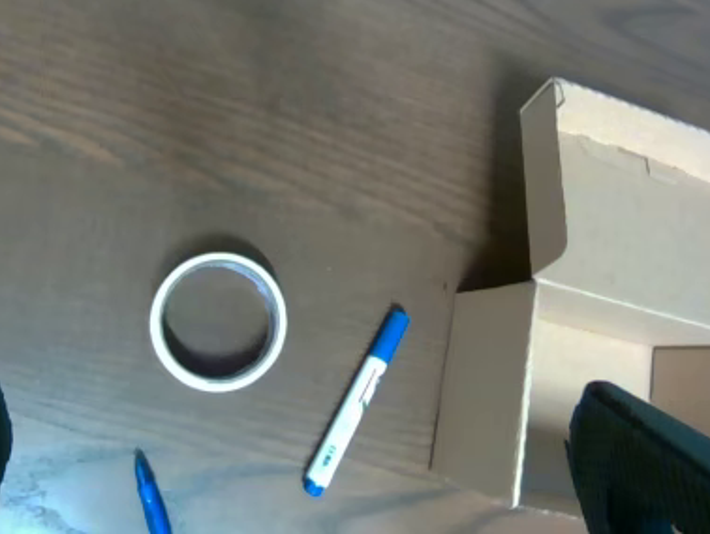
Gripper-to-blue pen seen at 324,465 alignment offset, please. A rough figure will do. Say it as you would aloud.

right by three centimetres and down by twenty-seven centimetres

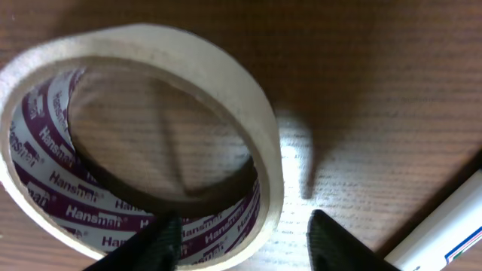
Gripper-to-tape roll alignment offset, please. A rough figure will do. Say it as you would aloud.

left by two centimetres and up by seven centimetres

